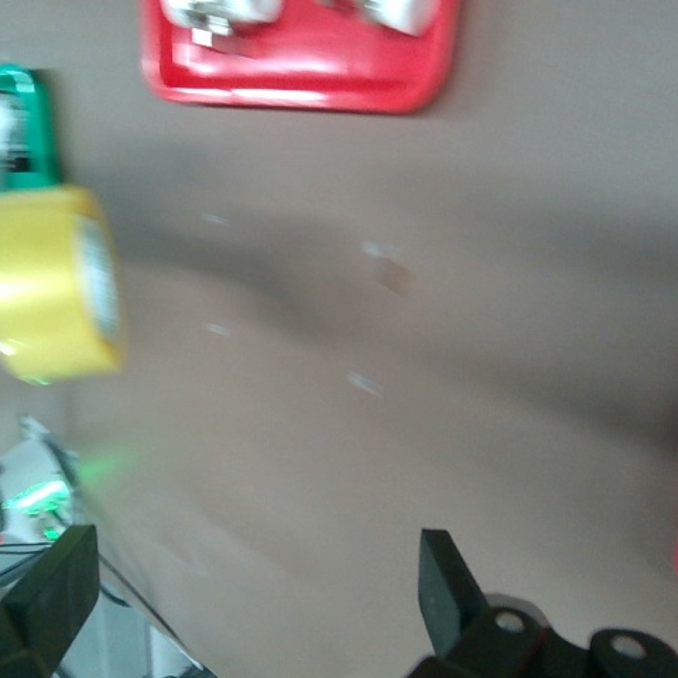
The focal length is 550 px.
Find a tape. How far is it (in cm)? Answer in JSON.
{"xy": [40, 276], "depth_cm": 33.8}
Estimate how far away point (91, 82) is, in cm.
68.0
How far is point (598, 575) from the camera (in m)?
0.432
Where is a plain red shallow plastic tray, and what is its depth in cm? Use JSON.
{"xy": [322, 60], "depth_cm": 46.7}
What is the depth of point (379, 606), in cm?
59.6
